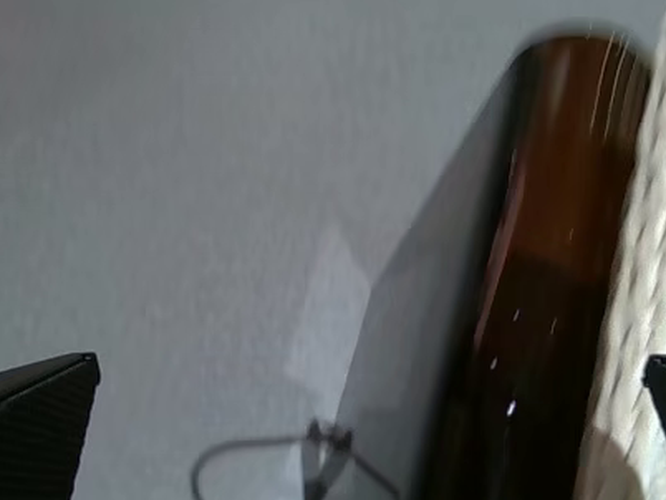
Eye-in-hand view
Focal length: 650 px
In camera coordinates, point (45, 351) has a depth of 60.0 cm.
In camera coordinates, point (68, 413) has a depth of 9.7 cm.
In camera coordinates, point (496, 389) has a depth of 20.2 cm.
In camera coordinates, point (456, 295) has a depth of 24.4 cm.
